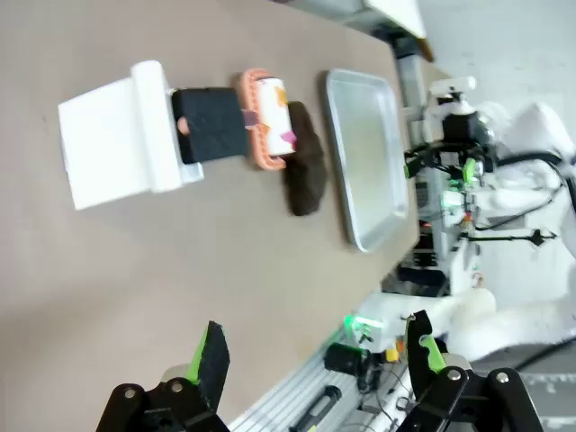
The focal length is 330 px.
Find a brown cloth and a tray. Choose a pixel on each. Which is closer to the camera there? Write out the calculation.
Brown cloth: at (304, 173), depth ≈ 46.4 cm
Tray: at (361, 98), depth ≈ 67.8 cm
Depths: 46.4 < 67.8
Answer: brown cloth
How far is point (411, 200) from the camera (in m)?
0.927
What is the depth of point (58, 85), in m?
0.238
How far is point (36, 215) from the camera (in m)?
0.230
